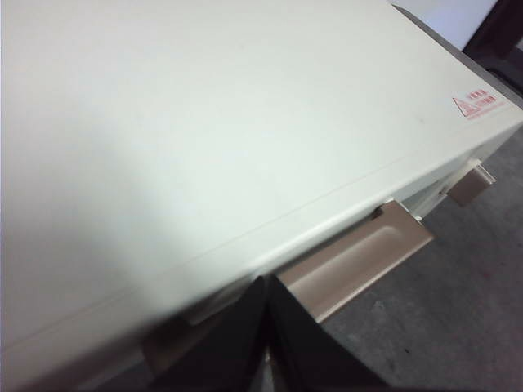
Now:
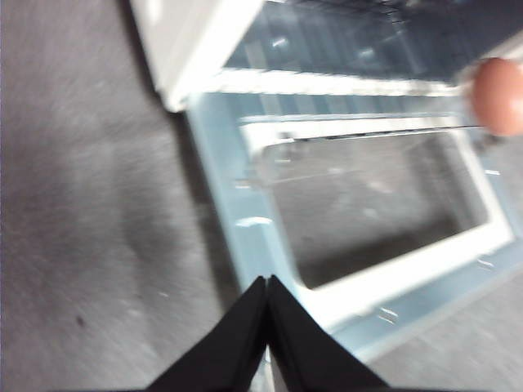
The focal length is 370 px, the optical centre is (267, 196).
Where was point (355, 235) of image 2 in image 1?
out of view
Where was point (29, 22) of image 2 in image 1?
out of view
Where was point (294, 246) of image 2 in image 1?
out of view
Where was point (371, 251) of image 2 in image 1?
out of view
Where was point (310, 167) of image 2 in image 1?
out of view
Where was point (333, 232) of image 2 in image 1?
out of view
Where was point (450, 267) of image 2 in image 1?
out of view
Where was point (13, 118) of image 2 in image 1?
out of view
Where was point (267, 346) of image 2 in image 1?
on the gripper
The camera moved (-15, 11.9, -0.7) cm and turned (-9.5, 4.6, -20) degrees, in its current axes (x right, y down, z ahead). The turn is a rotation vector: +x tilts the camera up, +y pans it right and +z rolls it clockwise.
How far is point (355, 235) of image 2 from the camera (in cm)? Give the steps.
Same point in image 1: out of view, so can't triangulate
Depth ~ 29.1 cm
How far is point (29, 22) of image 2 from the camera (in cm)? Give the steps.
Same point in image 1: out of view, so can't triangulate
Depth ~ 22.0 cm
